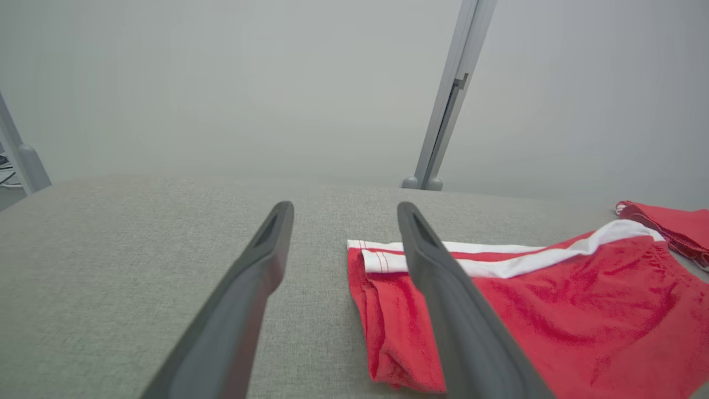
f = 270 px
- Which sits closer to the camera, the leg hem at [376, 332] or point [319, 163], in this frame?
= leg hem at [376, 332]
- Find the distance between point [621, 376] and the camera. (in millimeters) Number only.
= 166
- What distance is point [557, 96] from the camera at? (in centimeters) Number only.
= 61.8
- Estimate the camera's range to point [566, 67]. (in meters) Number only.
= 0.583
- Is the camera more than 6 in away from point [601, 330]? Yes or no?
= Yes
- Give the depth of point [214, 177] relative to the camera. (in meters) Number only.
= 0.382
